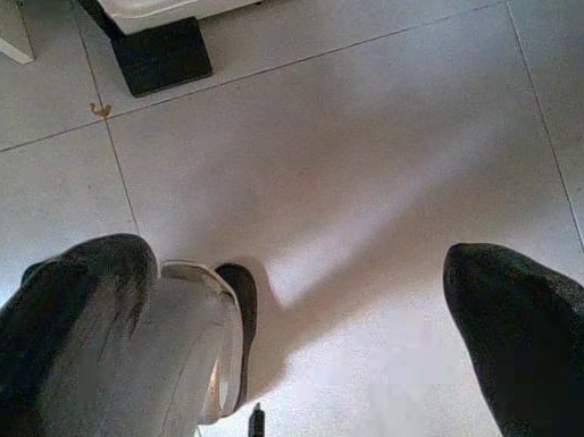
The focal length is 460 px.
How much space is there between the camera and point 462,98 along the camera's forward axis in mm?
620

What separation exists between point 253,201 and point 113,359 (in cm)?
53.1

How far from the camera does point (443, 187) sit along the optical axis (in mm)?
618

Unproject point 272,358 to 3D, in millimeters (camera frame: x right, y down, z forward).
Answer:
(-27, 188, 621)

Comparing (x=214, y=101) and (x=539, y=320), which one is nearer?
(x=539, y=320)

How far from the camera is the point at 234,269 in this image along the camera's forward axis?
0.610m

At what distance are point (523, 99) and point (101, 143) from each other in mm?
566

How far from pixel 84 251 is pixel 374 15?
0.618 m

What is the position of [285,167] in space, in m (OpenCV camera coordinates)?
(-0.009, -0.068, 0.611)

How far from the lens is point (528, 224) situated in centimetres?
62.5

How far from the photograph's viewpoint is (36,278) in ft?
0.235

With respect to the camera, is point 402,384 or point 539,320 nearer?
point 539,320

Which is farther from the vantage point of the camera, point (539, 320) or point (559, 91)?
point (559, 91)

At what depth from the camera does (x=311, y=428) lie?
62.7 centimetres

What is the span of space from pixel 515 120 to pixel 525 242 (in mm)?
163

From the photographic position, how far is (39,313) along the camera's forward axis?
0.212 ft

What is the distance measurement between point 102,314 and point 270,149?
1.790ft

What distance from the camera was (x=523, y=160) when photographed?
0.624 metres

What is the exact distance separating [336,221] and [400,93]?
0.191 metres

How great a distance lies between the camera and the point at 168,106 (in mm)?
603

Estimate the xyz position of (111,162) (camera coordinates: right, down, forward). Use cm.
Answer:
(-23.9, -7.4, 60.4)
